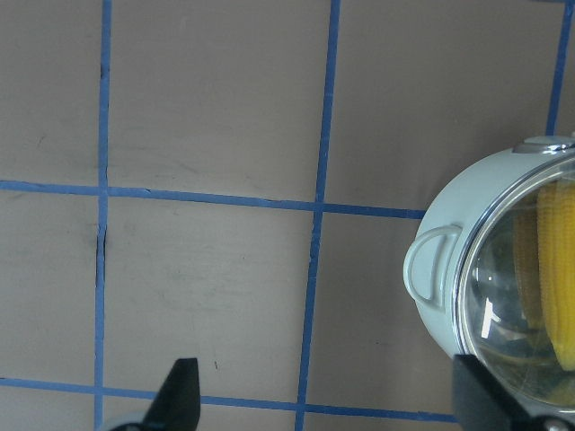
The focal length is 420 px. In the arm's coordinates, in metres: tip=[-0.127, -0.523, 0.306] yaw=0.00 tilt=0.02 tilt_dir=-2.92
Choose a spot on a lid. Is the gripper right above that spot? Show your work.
Lid: at (514, 296)
Going straight down, the gripper lands at: (307, 237)
Gap right in the picture ~ 0.210 m
Gap up in the picture ~ -0.055 m
Picture right, in the arm's axes = (cos(yaw), sin(yaw)) = (cos(0.00), sin(0.00)) = (1.000, 0.000)
Picture up, in the arm's axes = (-sin(yaw), cos(yaw)) = (0.000, 1.000)
Move = gap right * picture right + gap up * picture up = 0.210 * (1.000, 0.000) + (-0.055) * (0.000, 1.000) = (0.210, -0.055) m
New position = tip + move = (-0.127, -0.523) + (0.210, -0.055) = (0.083, -0.578) m
Length of the move = sqrt(0.210**2 + (-0.055)**2) = 0.217 m
Lined up (within 0.02 m)? 0.217 >= 0.02, so no
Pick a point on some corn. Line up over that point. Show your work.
Corn: at (555, 199)
Going straight down, the gripper lands at: (307, 237)
Gap right in the picture ~ 0.221 m
Gap up in the picture ~ 0.047 m
Picture right, in the arm's axes = (cos(yaw), sin(yaw)) = (cos(0.00), sin(0.00)) = (1.000, 0.000)
Picture up, in the arm's axes = (-sin(yaw), cos(yaw)) = (0.000, 1.000)
Move = gap right * picture right + gap up * picture up = 0.221 * (1.000, 0.000) + 0.047 * (0.000, 1.000) = (0.221, 0.047) m
New position = tip + move = (-0.127, -0.523) + (0.221, 0.047) = (0.094, -0.476) m
Length of the move = sqrt(0.221**2 + 0.047**2) = 0.226 m
Lined up already (within 0.02 m)? 0.226 >= 0.02, so no
